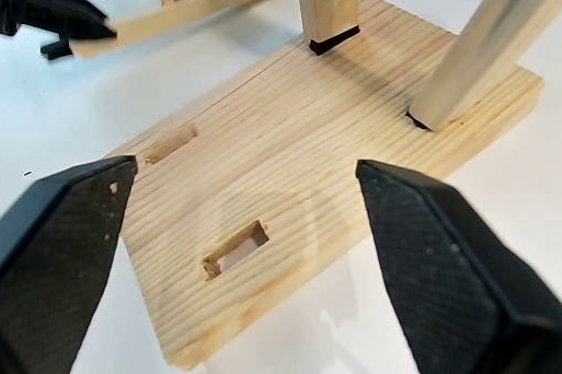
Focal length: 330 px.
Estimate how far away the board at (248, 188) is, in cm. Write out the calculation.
Actual span ≈ 23.2 cm
Endpoints: (136, 274), (451, 34)
Span in pixels = sqrt((451 - 136)^2 + (274 - 34)^2) = 396 px
Distance from the camera = focal length * actual span / span in pixels = 330 * 23.2 / 396 = 19.3 cm
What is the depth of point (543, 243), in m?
0.153
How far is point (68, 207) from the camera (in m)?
0.069
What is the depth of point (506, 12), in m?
0.113
